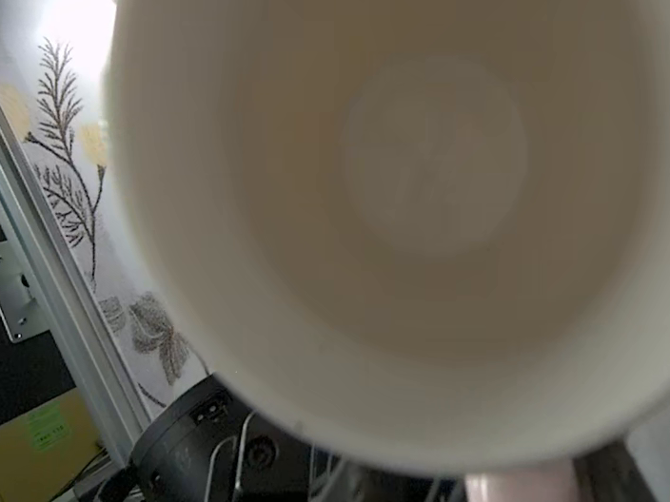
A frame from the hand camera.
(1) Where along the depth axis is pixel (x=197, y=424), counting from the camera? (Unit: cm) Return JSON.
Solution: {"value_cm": 26.7}
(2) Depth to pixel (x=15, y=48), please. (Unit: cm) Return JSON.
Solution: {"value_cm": 78.1}
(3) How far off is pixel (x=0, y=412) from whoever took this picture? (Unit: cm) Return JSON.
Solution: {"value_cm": 85.0}
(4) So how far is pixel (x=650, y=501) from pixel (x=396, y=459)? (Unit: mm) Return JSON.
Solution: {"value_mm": 36}
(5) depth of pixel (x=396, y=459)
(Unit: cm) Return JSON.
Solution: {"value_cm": 6.9}
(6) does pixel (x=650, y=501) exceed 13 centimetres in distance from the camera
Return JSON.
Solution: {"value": false}
